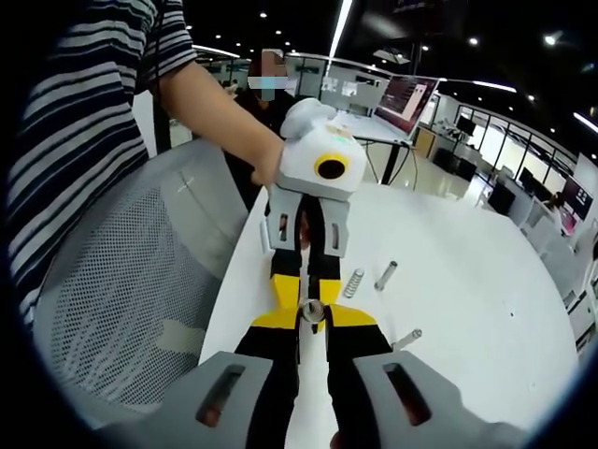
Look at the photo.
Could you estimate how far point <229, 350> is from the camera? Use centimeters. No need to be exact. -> About 18cm from the camera.
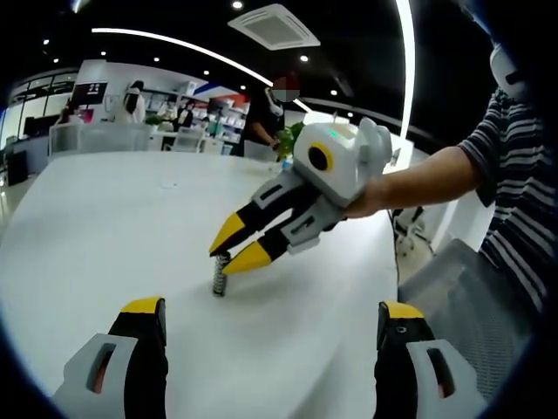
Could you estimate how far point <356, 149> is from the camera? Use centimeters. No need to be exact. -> About 13cm from the camera.
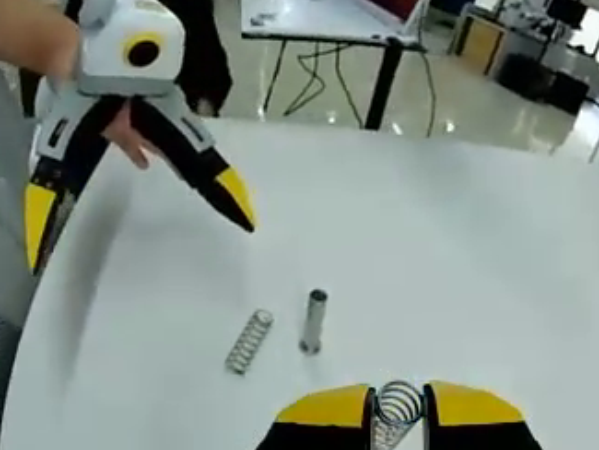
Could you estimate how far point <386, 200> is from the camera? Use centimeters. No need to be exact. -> About 45cm from the camera.
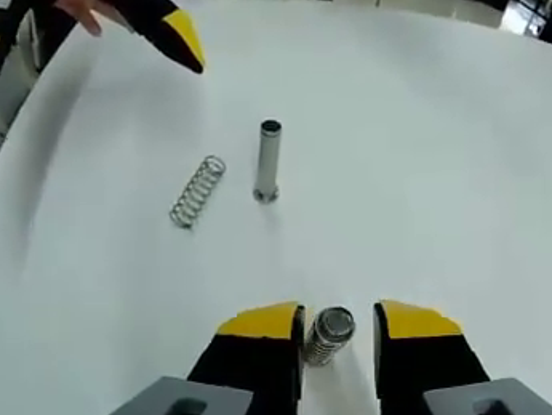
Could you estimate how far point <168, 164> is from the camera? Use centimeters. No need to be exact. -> About 23cm from the camera.
